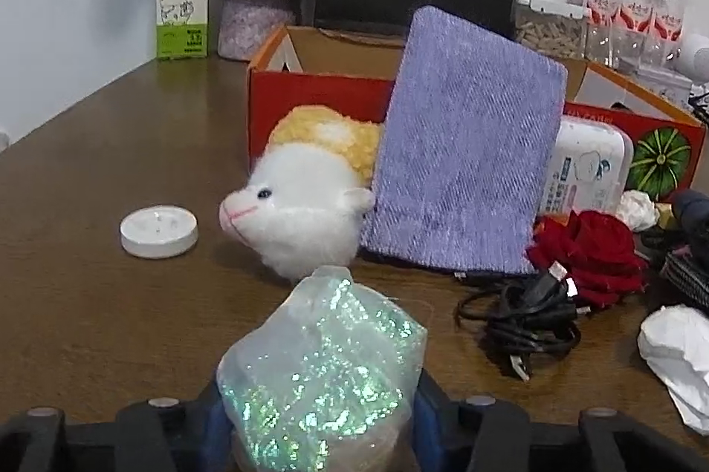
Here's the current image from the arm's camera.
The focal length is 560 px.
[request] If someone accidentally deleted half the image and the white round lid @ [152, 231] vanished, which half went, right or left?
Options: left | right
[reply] left
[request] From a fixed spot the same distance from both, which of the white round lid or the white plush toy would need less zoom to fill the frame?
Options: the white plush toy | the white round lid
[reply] the white plush toy
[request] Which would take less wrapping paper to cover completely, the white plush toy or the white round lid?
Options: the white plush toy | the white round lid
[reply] the white round lid
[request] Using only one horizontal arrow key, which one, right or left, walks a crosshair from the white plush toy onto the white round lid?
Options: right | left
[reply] left
